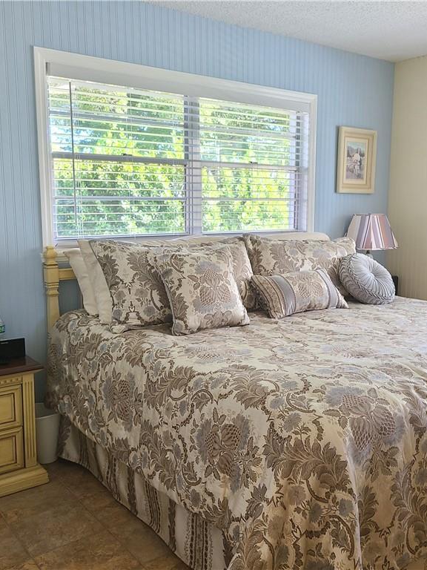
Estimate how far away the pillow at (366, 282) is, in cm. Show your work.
Endpoints: (339, 279), (392, 279)
True size ≈ 31.6 cm
Size in the image = 392 - 339 = 53 px
Focal length ≈ 570 px
Depth = focal length · true size / size in the image = 570 · 31.6 / 53 = 339.8 cm
